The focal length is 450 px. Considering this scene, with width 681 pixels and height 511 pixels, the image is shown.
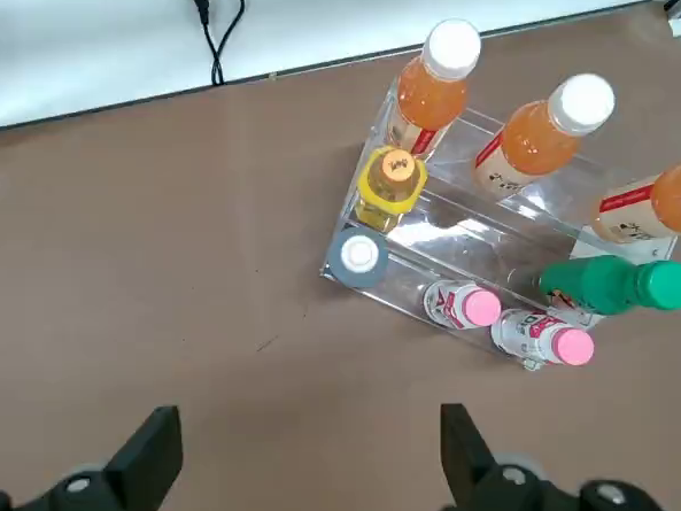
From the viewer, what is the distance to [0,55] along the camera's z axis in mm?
722

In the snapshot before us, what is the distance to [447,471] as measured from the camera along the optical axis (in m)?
0.130

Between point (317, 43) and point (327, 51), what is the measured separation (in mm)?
22

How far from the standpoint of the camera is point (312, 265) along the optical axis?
68.9 centimetres

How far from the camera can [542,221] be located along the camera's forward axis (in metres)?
0.501

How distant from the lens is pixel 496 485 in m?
0.094

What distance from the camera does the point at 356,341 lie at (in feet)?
2.232

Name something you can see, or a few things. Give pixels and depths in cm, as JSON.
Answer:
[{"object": "tray", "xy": [486, 262], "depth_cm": 66.0}]

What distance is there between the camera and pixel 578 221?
49.5 cm

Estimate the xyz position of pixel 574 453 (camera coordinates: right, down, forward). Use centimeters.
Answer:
(35.1, 29.6, 66.4)

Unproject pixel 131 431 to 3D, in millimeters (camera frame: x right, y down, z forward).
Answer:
(-319, 268, 675)

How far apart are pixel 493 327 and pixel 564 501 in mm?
597

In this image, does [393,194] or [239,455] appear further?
[239,455]

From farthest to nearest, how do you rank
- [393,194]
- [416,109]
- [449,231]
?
[449,231] > [393,194] > [416,109]

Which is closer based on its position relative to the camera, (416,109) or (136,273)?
(416,109)

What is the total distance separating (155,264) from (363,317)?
0.334 meters

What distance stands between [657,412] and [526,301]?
289 mm

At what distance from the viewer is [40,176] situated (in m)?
0.706
